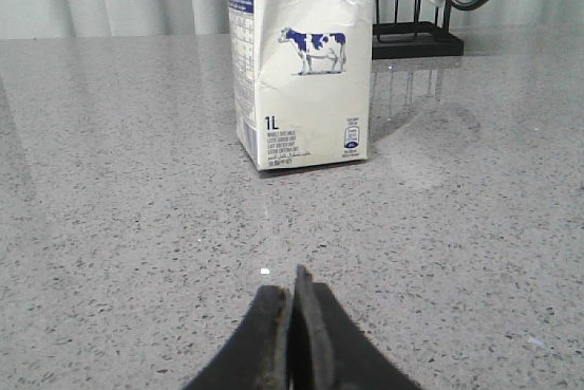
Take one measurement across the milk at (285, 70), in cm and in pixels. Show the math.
True size: about 8.4 cm
Edge pixels: (233, 70), (370, 70)
Size in pixels = 370 - 233 = 137 px
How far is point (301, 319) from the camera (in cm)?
10.4
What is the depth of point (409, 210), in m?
0.28
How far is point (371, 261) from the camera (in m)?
0.24
